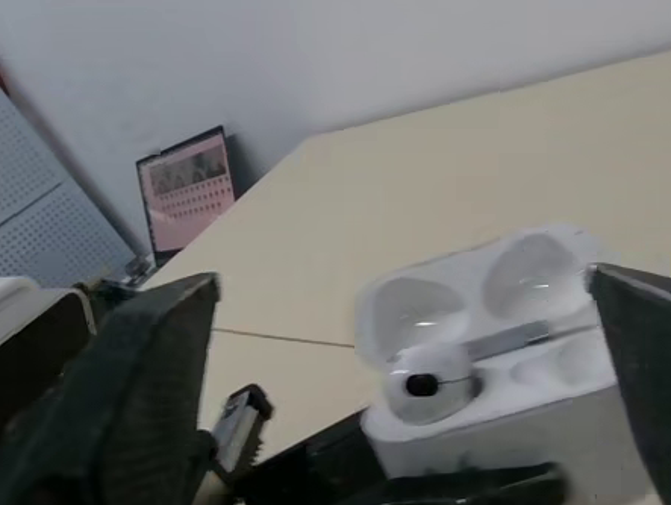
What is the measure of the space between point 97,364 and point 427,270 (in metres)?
0.071

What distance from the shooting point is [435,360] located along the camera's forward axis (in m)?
0.108

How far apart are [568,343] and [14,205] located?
1.405m

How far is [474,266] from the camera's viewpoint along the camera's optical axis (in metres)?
0.117

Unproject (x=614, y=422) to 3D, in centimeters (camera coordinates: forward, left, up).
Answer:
(9.8, -4.7, -2.8)

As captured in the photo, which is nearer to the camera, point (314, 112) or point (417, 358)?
point (417, 358)

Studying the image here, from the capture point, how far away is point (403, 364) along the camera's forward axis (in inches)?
4.40

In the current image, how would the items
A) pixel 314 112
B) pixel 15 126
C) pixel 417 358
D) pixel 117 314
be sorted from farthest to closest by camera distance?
1. pixel 15 126
2. pixel 314 112
3. pixel 417 358
4. pixel 117 314

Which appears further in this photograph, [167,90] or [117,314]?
[167,90]

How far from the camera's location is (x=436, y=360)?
10.8cm

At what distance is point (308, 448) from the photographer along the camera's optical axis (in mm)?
144

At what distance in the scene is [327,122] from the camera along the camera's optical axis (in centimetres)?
85.8

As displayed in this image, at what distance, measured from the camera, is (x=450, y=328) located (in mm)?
115

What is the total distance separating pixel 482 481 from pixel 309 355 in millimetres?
324

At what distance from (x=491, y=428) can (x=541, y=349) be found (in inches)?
0.66

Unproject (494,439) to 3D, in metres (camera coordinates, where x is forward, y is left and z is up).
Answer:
(0.102, -0.027, -0.032)

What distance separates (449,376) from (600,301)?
29 millimetres

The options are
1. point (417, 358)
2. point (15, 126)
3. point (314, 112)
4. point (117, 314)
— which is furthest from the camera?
point (15, 126)

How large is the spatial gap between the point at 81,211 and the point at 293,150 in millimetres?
679

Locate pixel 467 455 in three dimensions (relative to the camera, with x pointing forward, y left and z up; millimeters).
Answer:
(105, -23, -36)

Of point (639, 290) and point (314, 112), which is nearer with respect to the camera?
point (639, 290)

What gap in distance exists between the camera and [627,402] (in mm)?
90

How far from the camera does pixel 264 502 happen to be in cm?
14.5
